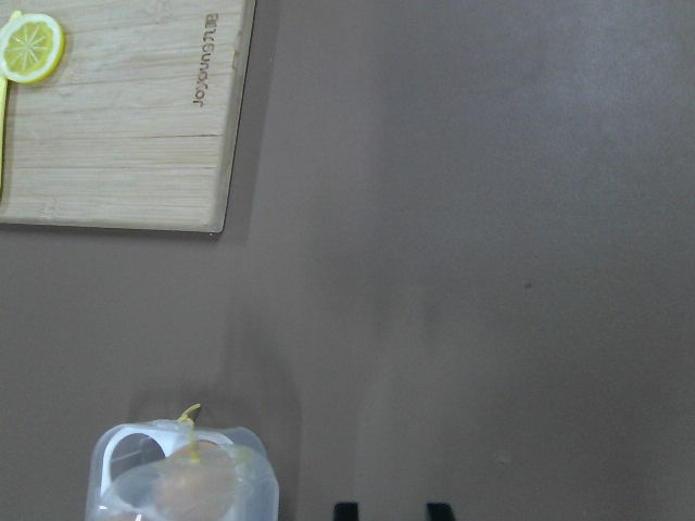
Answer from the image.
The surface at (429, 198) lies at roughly 30.4 cm from the camera.
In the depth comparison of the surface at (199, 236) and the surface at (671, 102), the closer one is the surface at (671, 102).
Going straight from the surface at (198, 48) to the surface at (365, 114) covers 13.4 cm.
